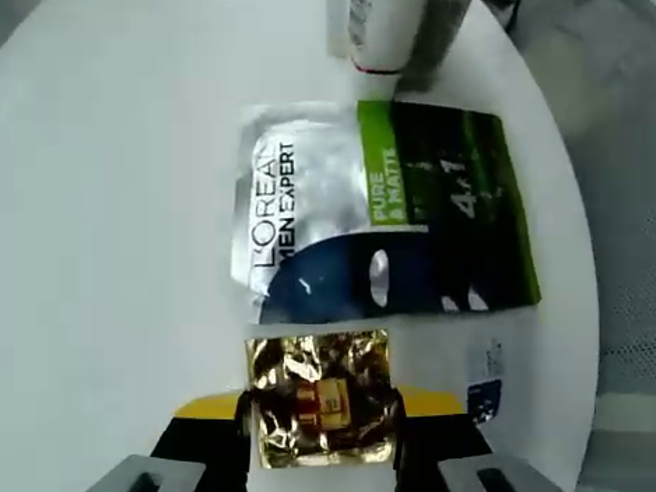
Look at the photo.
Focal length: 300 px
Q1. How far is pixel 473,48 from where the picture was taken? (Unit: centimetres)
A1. 18.1 centimetres

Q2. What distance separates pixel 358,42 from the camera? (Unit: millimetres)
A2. 110 millimetres

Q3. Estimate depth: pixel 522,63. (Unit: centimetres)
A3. 18.3 centimetres

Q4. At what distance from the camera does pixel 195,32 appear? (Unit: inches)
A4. 6.9 inches

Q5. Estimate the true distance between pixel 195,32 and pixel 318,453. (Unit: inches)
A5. 11.5 inches

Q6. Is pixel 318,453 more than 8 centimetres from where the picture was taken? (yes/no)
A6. Yes

